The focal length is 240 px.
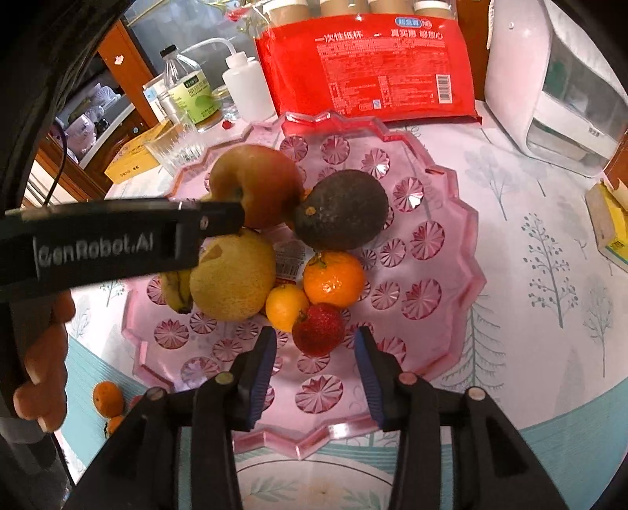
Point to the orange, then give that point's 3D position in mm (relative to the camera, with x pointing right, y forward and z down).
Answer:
(334, 277), at (13, 158, 5)

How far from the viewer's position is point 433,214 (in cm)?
15.2

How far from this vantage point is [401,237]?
172 millimetres

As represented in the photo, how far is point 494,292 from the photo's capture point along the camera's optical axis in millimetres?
167

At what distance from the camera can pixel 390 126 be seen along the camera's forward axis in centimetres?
27.6

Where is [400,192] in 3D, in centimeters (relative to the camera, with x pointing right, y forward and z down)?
(6.9, 17.7, -6.3)

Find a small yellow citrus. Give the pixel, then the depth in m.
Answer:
[285,307], 0.163 m

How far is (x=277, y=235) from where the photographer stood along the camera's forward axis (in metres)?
0.224

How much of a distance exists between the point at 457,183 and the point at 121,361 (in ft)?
1.257

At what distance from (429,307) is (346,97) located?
242 mm

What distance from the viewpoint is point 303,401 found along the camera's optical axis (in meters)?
0.122

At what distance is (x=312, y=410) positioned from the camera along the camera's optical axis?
0.371 ft

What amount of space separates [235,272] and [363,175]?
0.109 meters

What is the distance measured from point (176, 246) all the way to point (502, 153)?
0.376m

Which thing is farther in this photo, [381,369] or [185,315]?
[185,315]

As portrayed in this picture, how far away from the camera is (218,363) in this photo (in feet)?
0.500

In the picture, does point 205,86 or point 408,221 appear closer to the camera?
point 408,221

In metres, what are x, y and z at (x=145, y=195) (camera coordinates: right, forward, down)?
(-0.294, 0.327, -0.130)

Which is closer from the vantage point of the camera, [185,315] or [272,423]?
[272,423]

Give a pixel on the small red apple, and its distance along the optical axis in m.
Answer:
[317, 328], 0.142 m
